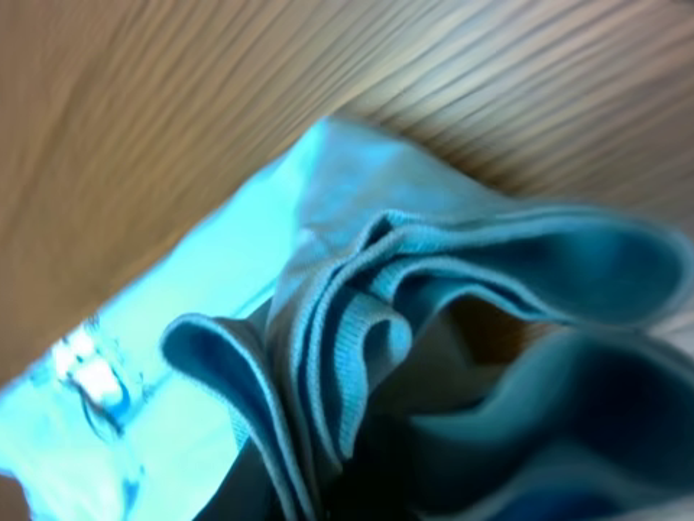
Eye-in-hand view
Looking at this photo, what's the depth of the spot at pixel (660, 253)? ~20.7 cm
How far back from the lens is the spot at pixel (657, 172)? ~20.0 cm
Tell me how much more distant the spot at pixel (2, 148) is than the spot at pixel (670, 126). ~14.0 cm
